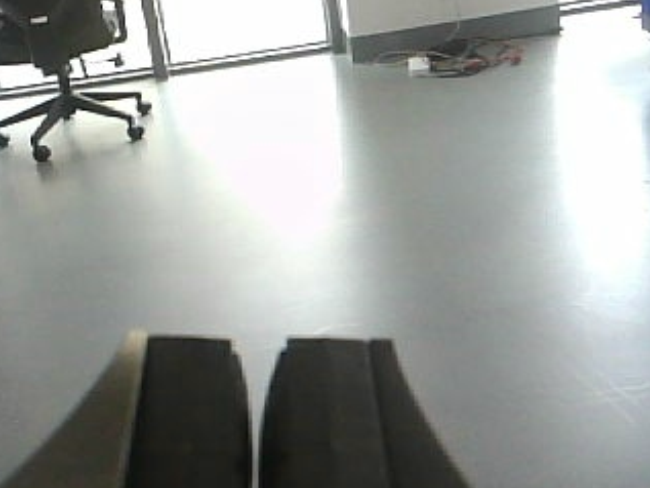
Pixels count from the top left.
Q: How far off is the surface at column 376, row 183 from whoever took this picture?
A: 2.98 m
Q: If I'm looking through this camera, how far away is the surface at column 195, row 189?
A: 3.15 m
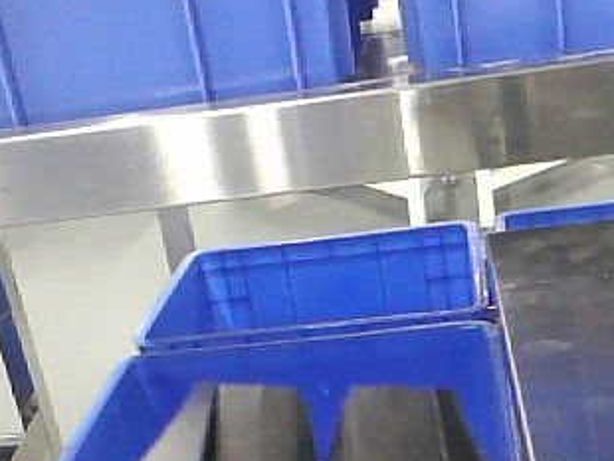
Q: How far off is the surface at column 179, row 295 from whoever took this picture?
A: 1.29 m
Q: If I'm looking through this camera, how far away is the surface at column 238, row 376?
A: 1.13 m
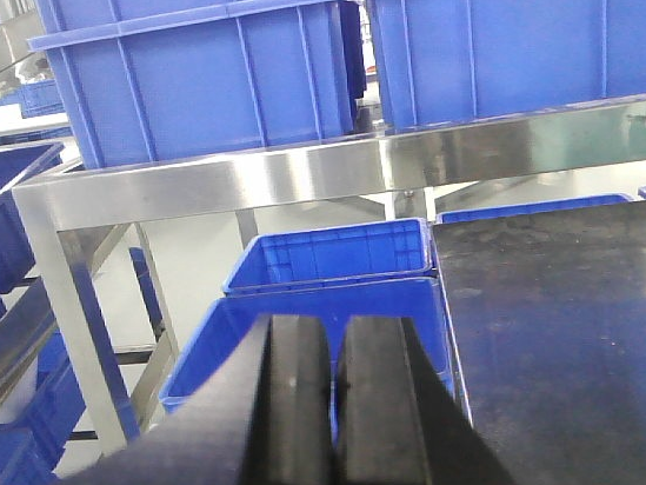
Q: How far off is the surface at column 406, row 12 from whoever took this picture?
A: 0.61 m
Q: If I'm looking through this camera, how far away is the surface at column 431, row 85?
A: 0.64 m
